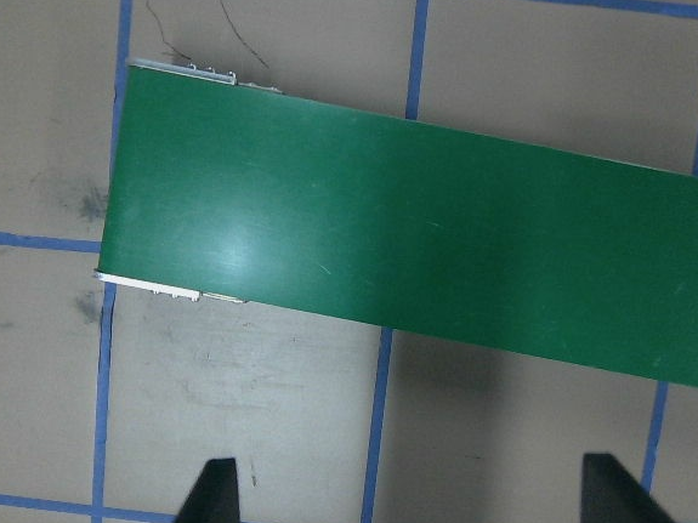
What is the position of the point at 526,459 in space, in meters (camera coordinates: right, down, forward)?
(0.155, 0.173, 0.487)

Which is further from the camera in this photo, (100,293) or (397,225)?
(100,293)

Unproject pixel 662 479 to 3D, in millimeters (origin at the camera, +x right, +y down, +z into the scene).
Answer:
(275, 192, 484)

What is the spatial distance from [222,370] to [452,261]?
22.4 cm

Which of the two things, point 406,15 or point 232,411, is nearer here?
point 406,15

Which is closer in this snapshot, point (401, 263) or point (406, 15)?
point (401, 263)

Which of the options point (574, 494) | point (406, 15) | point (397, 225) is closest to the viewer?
point (397, 225)

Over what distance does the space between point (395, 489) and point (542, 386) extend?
0.516 ft

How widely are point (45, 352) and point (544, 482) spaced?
17.76 inches

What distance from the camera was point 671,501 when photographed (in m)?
0.485

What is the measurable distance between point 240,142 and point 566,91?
0.877 feet

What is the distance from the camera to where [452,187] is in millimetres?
403

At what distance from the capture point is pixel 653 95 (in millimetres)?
456

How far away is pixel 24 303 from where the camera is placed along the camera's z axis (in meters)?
0.492

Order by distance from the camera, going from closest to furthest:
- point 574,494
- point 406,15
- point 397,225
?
point 397,225 → point 406,15 → point 574,494

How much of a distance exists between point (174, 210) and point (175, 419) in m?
0.197

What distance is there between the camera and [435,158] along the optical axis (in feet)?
1.319

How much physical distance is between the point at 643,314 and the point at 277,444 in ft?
1.040

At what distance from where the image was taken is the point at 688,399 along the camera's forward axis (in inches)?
18.78

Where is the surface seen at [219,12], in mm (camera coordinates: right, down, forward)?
(-106, -204, 464)

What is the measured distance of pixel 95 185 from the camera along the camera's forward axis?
1.577 feet

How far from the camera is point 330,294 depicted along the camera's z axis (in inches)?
16.23

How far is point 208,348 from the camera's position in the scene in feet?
1.605
